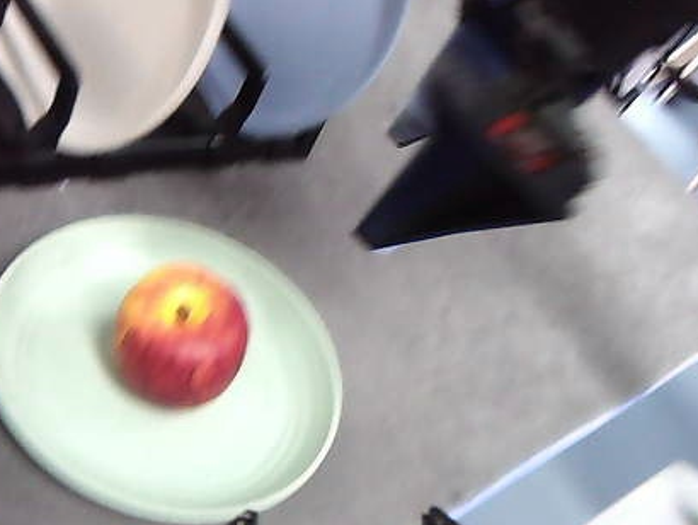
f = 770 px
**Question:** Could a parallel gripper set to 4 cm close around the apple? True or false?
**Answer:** False

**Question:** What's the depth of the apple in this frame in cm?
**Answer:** About 39.3 cm

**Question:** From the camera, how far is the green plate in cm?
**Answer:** About 43.7 cm

